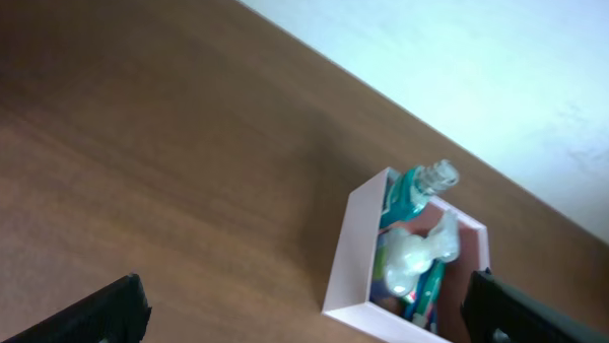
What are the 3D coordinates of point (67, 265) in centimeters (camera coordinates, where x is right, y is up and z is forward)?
(-22.3, -8.8, 30.9)

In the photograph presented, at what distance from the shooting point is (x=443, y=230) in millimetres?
330

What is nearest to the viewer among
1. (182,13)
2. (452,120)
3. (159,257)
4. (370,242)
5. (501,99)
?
(159,257)

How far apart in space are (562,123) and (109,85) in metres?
0.785

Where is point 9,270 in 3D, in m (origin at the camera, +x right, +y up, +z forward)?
(-0.259, -0.087, 0.289)

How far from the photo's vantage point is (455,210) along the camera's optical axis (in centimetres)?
48.0

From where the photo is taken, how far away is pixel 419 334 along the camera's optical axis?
35.6cm

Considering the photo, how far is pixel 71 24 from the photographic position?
16.79 inches

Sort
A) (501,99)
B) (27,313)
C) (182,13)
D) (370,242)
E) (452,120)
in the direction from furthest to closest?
1. (452,120)
2. (501,99)
3. (182,13)
4. (370,242)
5. (27,313)

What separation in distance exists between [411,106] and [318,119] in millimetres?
247

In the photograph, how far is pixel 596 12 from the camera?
1.607ft

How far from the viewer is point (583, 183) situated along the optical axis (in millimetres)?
728

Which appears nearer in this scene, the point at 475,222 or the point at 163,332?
the point at 163,332

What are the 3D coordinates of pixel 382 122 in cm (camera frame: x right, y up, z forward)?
(15.2, 9.6, 64.3)

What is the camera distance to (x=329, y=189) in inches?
19.77

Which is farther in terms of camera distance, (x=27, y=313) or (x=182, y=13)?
(x=182, y=13)

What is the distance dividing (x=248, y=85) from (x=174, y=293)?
12.68 inches

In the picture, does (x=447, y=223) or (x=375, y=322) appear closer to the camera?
(x=447, y=223)

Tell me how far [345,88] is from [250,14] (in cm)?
22.2

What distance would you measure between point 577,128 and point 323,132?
1.680ft

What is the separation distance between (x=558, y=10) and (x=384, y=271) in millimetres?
490

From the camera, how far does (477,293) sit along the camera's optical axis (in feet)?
0.288

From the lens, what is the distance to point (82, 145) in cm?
36.5
